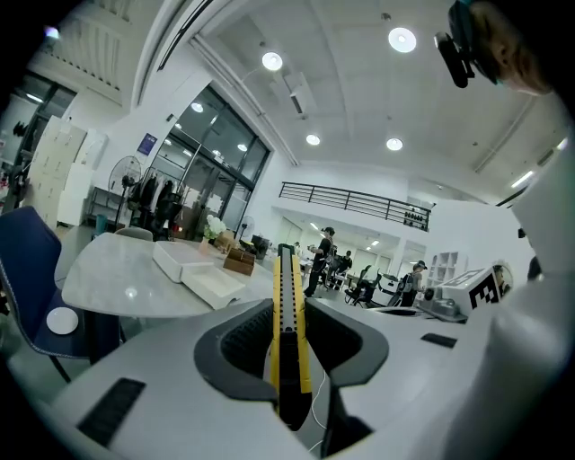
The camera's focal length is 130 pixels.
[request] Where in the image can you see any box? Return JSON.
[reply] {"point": [194, 270]}
